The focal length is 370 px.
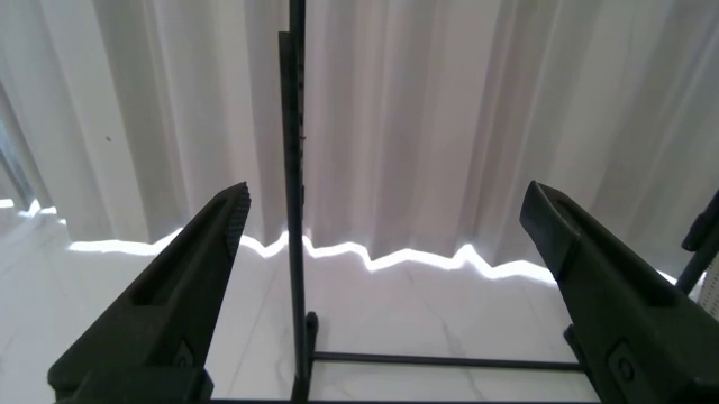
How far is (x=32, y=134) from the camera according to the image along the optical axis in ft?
3.302

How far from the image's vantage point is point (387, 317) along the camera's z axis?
101.6 centimetres

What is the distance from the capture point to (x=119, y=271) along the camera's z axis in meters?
1.036

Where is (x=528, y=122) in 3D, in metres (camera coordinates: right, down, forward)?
(0.453, -0.216, 0.956)

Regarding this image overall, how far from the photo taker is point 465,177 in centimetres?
104.9

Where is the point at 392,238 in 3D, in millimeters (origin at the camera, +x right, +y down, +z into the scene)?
(114, 106, 1147)

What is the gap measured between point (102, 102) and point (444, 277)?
1.085 m

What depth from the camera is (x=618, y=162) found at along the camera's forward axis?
996mm

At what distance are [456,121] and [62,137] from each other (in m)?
1.084

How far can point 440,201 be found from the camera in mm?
1095

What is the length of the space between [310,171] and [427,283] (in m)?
0.495

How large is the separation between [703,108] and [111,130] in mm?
1558

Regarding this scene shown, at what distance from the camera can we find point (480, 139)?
99.5 centimetres

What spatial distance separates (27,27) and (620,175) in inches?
62.05

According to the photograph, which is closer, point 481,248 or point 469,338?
point 469,338

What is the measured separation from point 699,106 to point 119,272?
5.293ft

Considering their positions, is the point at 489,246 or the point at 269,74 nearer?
the point at 269,74

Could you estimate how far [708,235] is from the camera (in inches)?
23.43

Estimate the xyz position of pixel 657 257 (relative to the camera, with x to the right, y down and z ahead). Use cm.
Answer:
(97.3, 17.0, 116.7)

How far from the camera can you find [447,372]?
87.9 centimetres

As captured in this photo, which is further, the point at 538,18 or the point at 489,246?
the point at 489,246
